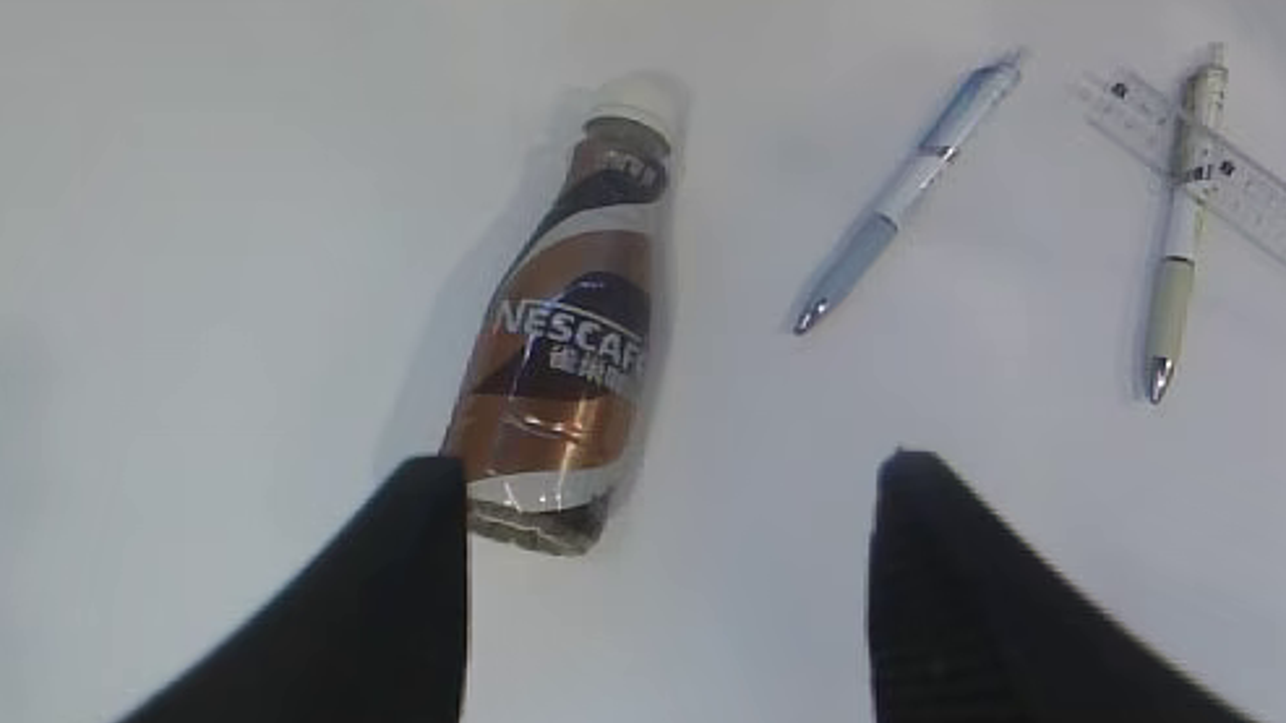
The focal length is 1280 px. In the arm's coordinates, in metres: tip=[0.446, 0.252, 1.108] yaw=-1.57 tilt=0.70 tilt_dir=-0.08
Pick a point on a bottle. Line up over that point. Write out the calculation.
Bottle: pixel (559, 361)
Spot straight below the gripper: (588, 617)
Gap right in the picture ≈ -0.012 m
Gap up in the picture ≈ 0.075 m
Picture right, in the arm's axes = (cos(yaw), sin(yaw)) = (cos(-1.57), sin(-1.57)) = (0.001, -1.000)
Picture up, in the arm's axes = (-sin(yaw), cos(yaw)) = (1.000, 0.001)
Move = gap right × picture right + gap up × picture up = -0.012 × (0.001, -1.000) + 0.075 × (1.000, 0.001) = (0.075, 0.012) m
Goal = tip + move = (0.446, 0.252) + (0.075, 0.012) = (0.521, 0.264) m
Length of the move = √(0.075² + 0.012²) = 0.076 m
Lined up before moving (within 0.02 m)? 0.076 ≥ 0.02, so no
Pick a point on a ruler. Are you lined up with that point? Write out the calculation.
Ruler: pixel (1128, 108)
Spot straight below the gripper: (588, 617)
Gap right in the picture ≈ 0.206 m
Gap up in the picture ≈ 0.192 m
Picture right, in the arm's axes = (cos(yaw), sin(yaw)) = (cos(-1.57), sin(-1.57)) = (0.001, -1.000)
Picture up, in the arm's axes = (-sin(yaw), cos(yaw)) = (1.000, 0.001)
Move = gap right × picture right + gap up × picture up = 0.206 × (0.001, -1.000) + 0.192 × (1.000, 0.001) = (0.192, -0.206) m
Goal = tip + move = (0.446, 0.252) + (0.192, -0.206) = (0.638, 0.046) m
Length of the move = √(0.192² + (-0.206)²) = 0.282 m
Lined up (within 0.02 m)? 0.282 ≥ 0.02, so no
